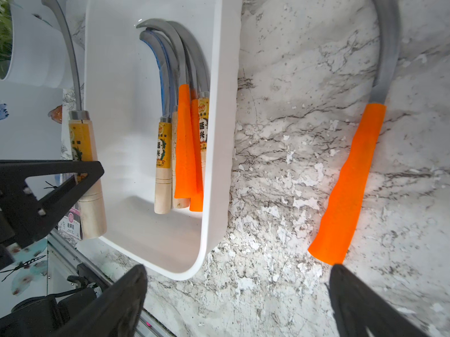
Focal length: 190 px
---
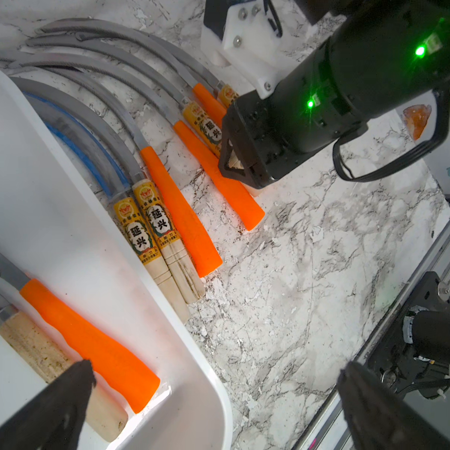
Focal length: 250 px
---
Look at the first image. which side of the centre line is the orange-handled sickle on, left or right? Right.
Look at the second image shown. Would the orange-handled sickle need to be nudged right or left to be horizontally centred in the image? Right.
